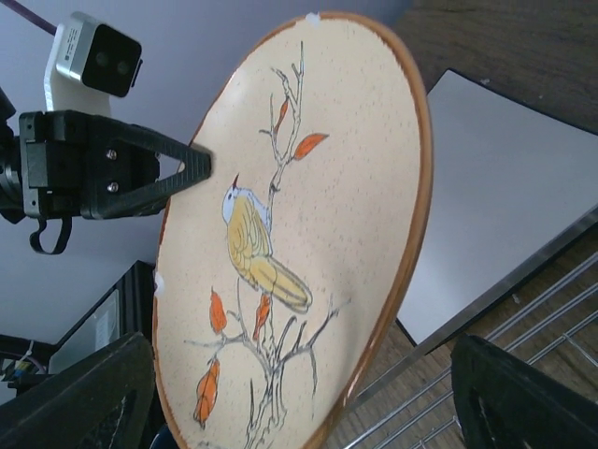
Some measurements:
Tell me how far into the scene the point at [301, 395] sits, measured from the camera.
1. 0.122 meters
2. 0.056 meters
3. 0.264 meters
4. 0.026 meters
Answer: 1
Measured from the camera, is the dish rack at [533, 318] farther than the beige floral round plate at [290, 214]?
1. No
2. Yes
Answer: 2
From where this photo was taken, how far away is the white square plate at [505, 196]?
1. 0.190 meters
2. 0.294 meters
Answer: 2
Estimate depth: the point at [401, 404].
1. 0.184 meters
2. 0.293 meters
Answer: 2
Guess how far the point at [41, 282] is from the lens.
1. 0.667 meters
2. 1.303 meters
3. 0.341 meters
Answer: 1
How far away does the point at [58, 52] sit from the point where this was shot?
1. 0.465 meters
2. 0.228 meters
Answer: 2
